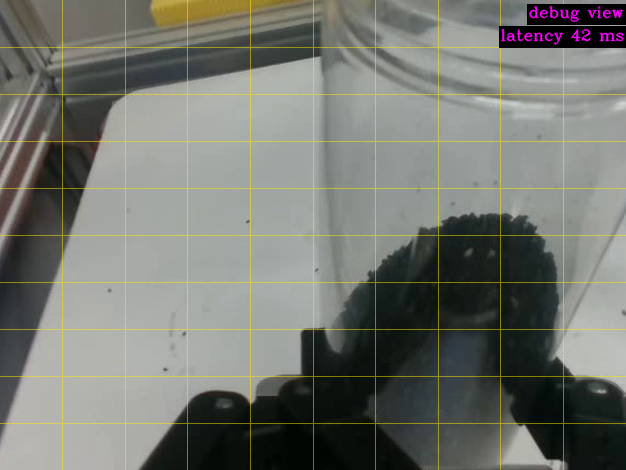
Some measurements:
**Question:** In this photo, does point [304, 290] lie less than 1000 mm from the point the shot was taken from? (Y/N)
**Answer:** Y

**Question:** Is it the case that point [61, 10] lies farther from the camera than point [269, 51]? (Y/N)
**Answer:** Y

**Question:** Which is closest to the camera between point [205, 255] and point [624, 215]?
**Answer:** point [624, 215]

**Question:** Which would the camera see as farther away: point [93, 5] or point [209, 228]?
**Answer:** point [93, 5]

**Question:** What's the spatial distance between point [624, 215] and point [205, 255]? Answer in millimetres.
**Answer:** 289 mm

